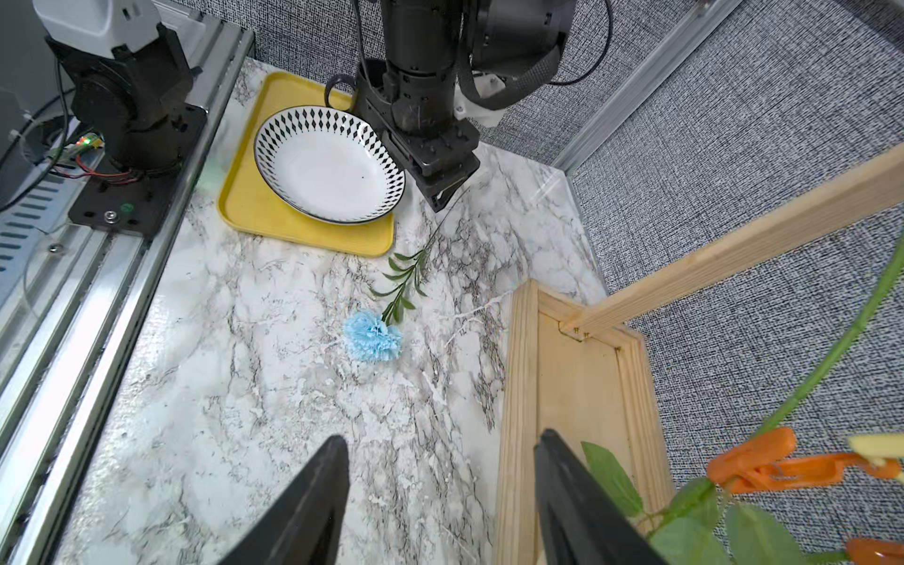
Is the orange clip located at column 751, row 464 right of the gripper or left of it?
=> Right
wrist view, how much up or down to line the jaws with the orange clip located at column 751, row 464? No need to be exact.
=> 8 centimeters down
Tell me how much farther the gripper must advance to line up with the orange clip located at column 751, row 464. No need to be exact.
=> 5 centimeters
